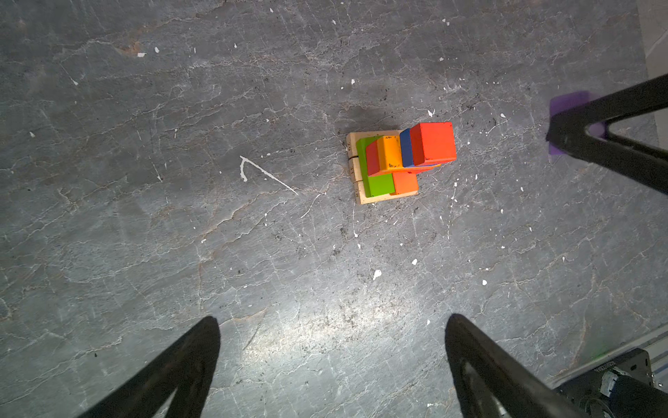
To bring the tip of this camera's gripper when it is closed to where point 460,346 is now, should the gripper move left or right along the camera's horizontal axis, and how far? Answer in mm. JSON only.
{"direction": "right", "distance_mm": 45}

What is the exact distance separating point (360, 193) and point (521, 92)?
12.18 inches

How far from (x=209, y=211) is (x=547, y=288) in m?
0.469

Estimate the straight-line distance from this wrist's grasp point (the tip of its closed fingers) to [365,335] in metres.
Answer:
0.202

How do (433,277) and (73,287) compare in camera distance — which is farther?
(433,277)

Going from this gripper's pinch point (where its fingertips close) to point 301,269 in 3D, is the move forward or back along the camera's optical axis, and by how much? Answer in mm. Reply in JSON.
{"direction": "forward", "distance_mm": 159}

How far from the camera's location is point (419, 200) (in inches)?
11.72

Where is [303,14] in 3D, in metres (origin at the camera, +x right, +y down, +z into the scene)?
(-0.035, -0.197, 0.271)

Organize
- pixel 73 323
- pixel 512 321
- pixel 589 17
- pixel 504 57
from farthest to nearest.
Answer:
pixel 589 17
pixel 504 57
pixel 512 321
pixel 73 323

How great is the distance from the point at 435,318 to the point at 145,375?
30.6 centimetres

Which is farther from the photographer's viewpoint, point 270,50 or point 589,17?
point 589,17

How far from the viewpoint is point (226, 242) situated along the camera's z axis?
0.771ft

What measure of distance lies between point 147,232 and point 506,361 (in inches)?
10.59

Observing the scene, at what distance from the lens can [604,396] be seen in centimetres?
34.6

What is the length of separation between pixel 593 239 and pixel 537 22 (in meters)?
0.342

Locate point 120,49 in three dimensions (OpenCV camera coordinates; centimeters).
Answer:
(-20.2, -12.9, 22.0)

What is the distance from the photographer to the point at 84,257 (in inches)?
8.04

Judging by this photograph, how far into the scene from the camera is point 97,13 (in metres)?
0.217

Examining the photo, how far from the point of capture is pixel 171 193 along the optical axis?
22.5 centimetres

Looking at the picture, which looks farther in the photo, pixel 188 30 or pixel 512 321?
pixel 512 321

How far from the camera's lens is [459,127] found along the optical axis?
0.322 metres

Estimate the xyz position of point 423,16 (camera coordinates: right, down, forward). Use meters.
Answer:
(0.120, -0.227, 0.316)

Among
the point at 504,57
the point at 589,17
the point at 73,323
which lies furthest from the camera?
the point at 589,17

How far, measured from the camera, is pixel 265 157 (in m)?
0.250

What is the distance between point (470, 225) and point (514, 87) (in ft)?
0.701

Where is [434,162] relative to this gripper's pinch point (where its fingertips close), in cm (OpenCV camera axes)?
(8.2, -7.7, 9.6)

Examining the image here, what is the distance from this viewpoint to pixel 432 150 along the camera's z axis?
0.184 metres
